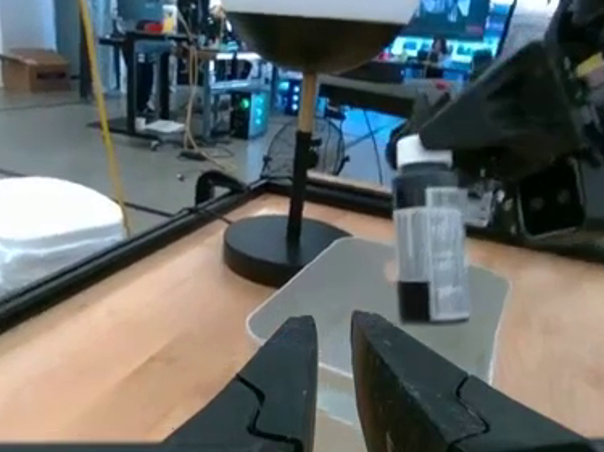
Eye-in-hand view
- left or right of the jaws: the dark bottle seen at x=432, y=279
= right
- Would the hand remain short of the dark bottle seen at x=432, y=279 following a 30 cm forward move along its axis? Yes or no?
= no
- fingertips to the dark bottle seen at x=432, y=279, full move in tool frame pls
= 6.2 cm to the right; 4.9 cm down; 13.2 cm forward
